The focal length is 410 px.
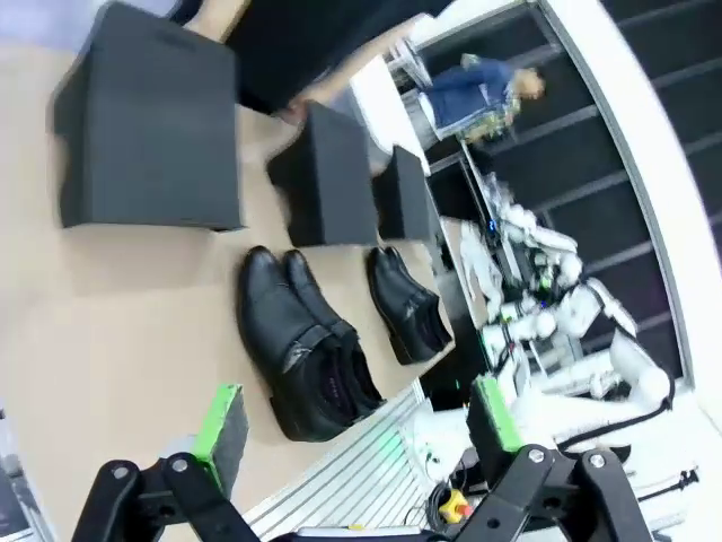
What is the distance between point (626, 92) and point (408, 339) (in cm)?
463.8

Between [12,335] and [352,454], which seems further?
[352,454]

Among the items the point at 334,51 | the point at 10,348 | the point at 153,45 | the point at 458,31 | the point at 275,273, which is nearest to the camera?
the point at 10,348

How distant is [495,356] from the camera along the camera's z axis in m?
2.164

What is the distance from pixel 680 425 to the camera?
9.467ft

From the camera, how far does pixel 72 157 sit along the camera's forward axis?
1.027ft

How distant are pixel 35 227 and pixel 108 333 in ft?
0.421

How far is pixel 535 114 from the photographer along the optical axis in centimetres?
442.3

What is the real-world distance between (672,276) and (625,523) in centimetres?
499.2

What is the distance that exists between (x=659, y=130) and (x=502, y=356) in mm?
3545

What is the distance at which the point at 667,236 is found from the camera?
360.7 centimetres

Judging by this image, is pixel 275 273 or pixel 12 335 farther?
pixel 275 273

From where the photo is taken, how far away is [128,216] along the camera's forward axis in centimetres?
33.7

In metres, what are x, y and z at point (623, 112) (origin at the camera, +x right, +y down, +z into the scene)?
(2.976, -1.866, 3.691)

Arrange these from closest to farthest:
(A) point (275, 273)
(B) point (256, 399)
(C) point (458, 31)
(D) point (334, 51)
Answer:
(B) point (256, 399) < (A) point (275, 273) < (D) point (334, 51) < (C) point (458, 31)

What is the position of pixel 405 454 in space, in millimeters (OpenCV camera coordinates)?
(124, 483, 1043)

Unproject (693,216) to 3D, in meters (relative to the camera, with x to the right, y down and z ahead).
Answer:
(3.676, -0.675, 3.411)

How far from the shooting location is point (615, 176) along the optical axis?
4035mm

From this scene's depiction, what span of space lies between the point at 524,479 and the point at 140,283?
1.369ft

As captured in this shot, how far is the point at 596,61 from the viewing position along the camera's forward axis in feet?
12.271

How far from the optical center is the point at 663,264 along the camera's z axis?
3740 millimetres

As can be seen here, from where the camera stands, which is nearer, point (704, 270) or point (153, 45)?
point (153, 45)

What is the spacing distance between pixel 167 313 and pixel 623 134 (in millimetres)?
4898
